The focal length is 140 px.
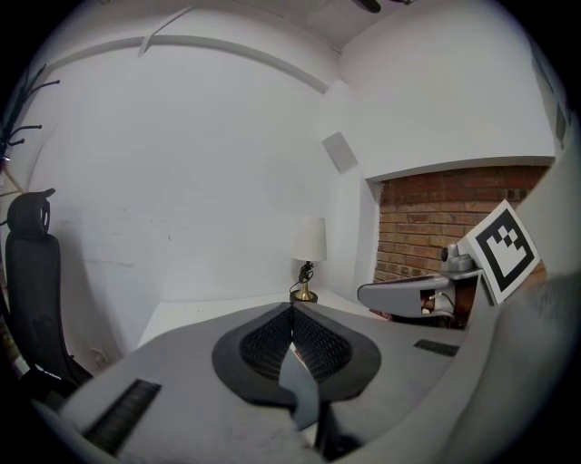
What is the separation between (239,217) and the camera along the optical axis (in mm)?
563

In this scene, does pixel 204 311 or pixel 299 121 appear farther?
pixel 299 121

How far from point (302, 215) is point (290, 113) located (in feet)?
2.033

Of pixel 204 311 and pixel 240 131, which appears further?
pixel 240 131

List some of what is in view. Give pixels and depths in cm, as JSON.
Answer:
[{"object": "lamp", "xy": [309, 258], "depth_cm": 53.4}]

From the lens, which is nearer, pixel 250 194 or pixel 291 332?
pixel 291 332

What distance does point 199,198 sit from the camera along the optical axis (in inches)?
18.91

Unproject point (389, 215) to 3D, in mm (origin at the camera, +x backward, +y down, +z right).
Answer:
(-745, -99, 612)

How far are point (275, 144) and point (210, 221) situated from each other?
0.490m

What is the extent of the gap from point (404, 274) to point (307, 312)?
850mm

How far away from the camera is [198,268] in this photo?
1.587 feet

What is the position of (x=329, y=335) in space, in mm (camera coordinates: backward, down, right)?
(-63, 57, 20)

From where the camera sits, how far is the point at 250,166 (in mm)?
576

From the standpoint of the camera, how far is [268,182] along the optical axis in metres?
0.621

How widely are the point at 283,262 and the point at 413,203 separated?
795mm

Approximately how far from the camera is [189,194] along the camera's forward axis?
1.509 ft

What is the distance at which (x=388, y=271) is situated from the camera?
71.3cm

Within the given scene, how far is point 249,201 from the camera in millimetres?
581
